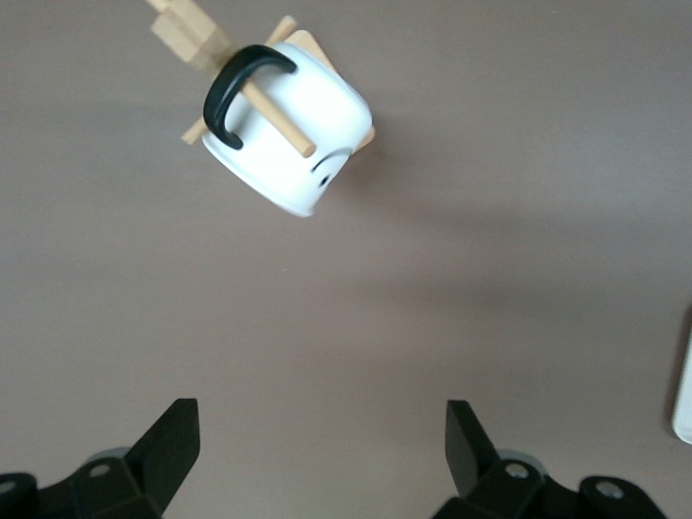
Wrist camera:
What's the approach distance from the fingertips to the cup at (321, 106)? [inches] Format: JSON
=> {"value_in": 4}
